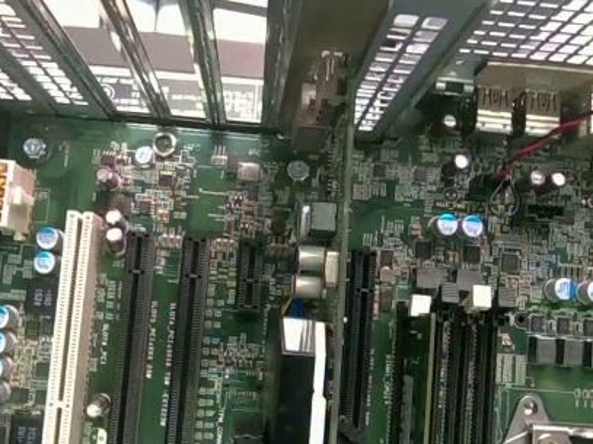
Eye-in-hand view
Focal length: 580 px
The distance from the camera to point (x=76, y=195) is 0.21 meters.
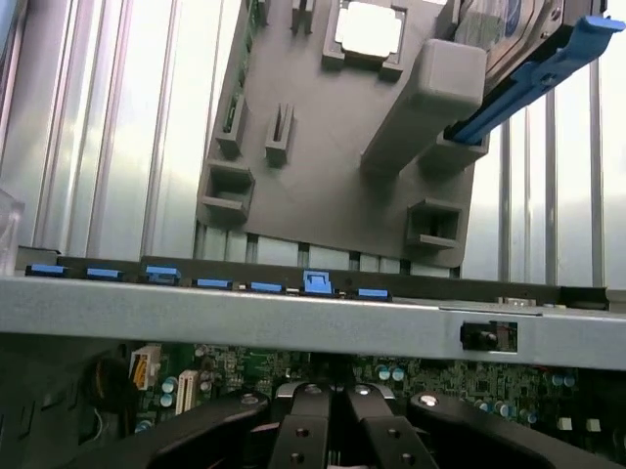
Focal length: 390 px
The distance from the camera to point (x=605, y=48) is 0.15 meters.
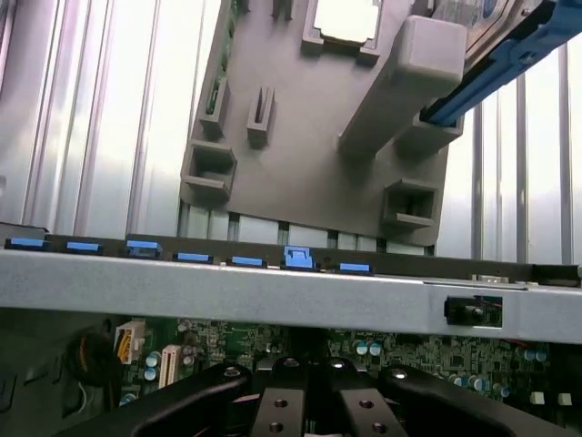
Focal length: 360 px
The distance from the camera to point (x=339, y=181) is 0.29 meters.
